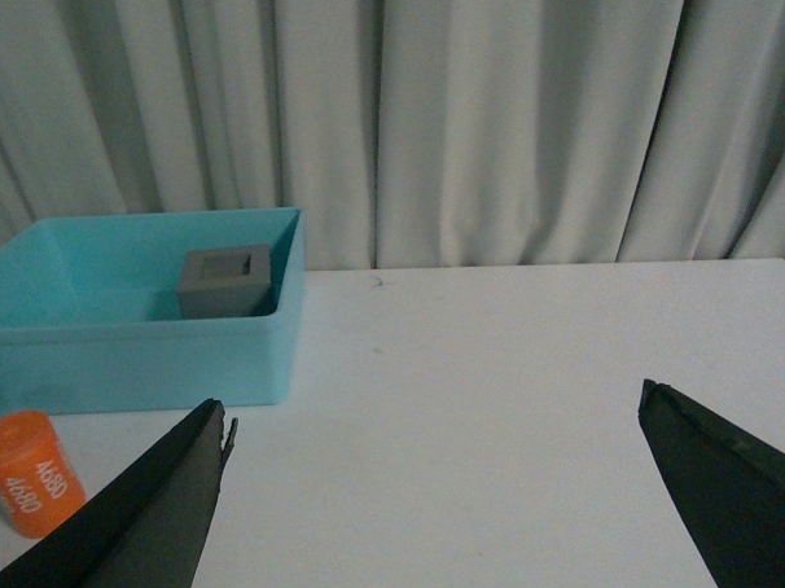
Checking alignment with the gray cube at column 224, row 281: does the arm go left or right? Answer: left
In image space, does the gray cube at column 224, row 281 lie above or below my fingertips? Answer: The gray cube at column 224, row 281 appears above the fingertips in the photo.
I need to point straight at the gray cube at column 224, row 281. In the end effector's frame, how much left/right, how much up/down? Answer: Go 0.152 m to the left and 0.178 m down.
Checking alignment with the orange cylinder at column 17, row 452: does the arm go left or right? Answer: left
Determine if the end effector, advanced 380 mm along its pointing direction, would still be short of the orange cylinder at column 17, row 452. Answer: no
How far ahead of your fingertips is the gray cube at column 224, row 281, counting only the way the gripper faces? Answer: About 0.362 m along the axis.
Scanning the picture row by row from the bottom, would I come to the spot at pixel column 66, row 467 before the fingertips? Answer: Yes.
